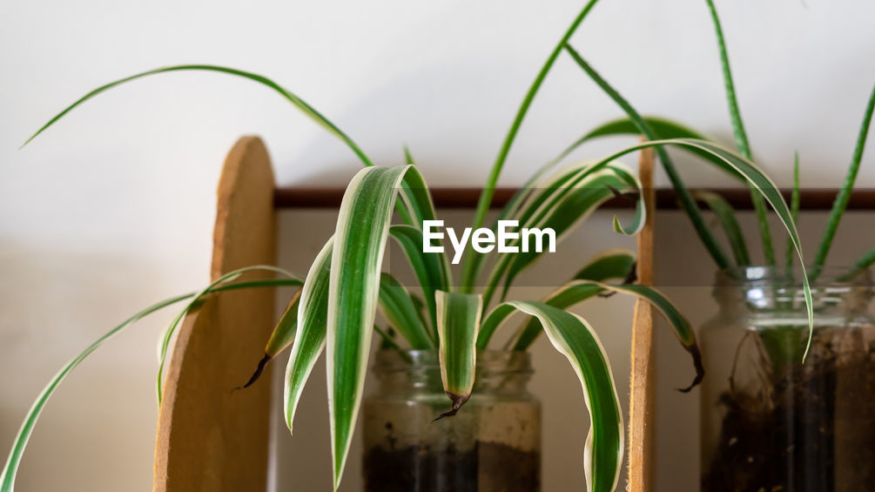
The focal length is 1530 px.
the clear glass jar with soil near (796,424) depth estimate: 22.2 inches.
